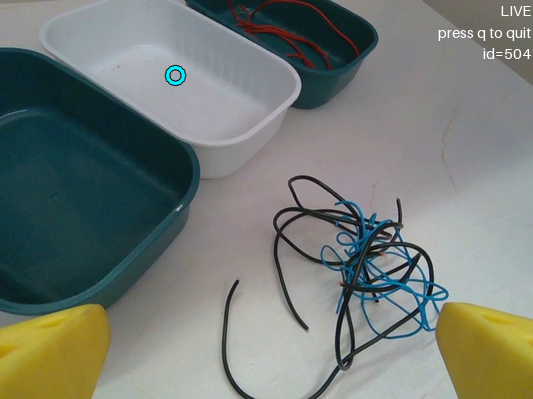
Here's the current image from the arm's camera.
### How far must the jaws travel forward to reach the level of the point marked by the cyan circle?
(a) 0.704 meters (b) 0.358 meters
(b) 0.358 meters

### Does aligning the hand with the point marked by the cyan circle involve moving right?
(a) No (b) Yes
(a) No

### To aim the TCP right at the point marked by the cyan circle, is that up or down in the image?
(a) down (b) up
(b) up

